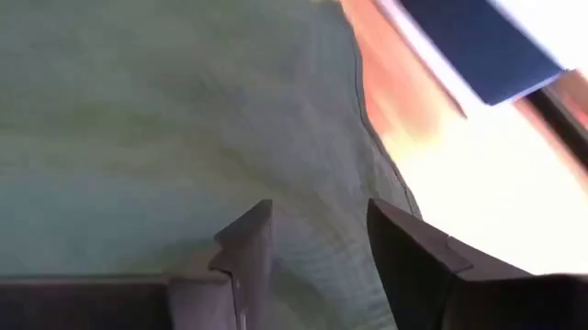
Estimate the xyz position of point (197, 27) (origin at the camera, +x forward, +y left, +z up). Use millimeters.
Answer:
(204, 66, 95)

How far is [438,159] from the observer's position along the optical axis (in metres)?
0.240

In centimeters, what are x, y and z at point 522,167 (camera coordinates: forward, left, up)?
(27.4, -21.1, -0.1)

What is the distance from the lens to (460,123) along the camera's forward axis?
0.268m

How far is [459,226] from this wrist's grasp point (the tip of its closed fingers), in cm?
15.9

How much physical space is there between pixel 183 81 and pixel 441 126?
0.685 feet

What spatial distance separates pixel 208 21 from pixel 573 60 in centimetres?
23.9

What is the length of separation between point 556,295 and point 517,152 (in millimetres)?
301

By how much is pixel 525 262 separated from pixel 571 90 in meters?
0.234

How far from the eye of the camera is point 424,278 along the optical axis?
0.229ft

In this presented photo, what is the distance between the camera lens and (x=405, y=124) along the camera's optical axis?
0.242 meters

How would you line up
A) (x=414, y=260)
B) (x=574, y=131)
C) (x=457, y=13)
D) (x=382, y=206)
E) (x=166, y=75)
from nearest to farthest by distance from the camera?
1. (x=414, y=260)
2. (x=382, y=206)
3. (x=166, y=75)
4. (x=457, y=13)
5. (x=574, y=131)

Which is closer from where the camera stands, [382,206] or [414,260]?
[414,260]

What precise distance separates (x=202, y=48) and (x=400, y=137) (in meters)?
0.159

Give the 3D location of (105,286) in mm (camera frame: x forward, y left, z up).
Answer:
(35, 22, -14)

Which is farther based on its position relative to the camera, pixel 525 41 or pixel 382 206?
pixel 525 41

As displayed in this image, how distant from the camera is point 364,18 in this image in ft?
0.921

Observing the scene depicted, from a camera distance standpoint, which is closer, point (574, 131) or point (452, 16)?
point (452, 16)

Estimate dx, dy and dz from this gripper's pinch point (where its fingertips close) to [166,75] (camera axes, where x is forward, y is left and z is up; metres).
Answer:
(0.074, 0.089, 0.074)

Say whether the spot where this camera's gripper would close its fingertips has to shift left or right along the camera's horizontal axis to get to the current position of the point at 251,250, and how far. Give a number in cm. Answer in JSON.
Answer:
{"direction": "left", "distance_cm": 2.0}

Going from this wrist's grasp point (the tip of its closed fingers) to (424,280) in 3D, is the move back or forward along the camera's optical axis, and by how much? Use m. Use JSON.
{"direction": "back", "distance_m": 0.039}

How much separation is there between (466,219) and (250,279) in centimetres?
21.1

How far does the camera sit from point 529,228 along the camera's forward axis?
0.245m

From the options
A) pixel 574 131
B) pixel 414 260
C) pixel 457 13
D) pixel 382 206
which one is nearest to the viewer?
pixel 414 260

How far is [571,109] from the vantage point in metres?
0.323

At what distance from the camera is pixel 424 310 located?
70mm

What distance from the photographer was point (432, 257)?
6.6 centimetres
